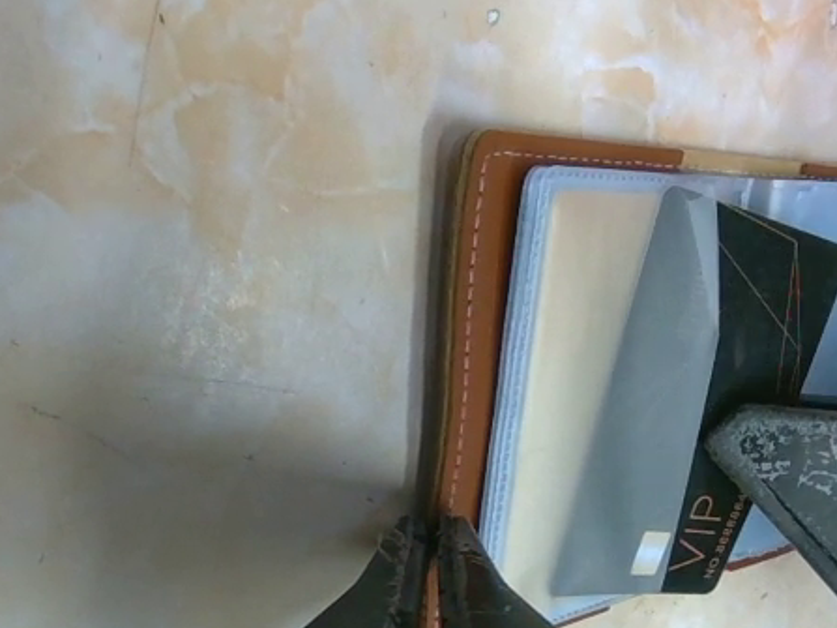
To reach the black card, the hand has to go right.
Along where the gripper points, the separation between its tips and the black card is 5.4 centimetres.
